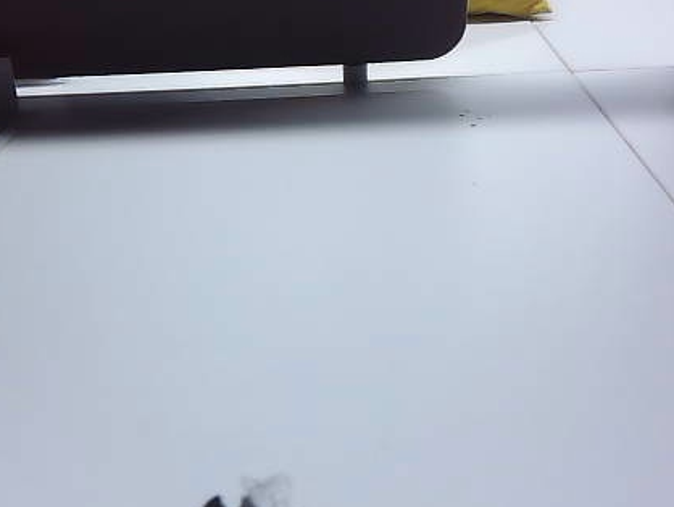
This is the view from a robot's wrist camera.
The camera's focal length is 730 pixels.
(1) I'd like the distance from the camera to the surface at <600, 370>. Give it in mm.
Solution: ~345 mm
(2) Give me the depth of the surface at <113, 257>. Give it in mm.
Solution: ~449 mm
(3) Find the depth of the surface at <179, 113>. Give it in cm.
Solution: ~65.5 cm
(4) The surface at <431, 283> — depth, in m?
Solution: ~0.409 m
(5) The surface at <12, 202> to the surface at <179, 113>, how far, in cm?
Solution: ~18.6 cm
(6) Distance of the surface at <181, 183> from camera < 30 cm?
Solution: No
